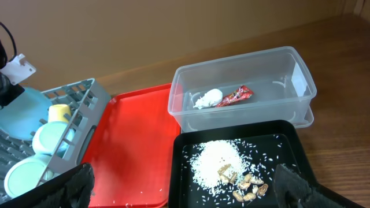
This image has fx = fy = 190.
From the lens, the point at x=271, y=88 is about 52.0 centimeters away.
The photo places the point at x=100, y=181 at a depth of 49.2 centimeters.
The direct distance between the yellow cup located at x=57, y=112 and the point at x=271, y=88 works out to 65.9 centimeters.
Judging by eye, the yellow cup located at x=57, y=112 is 59.9 centimeters from the camera.
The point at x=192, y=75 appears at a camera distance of 56.5 centimeters.
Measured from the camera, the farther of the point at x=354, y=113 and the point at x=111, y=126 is the point at x=111, y=126.
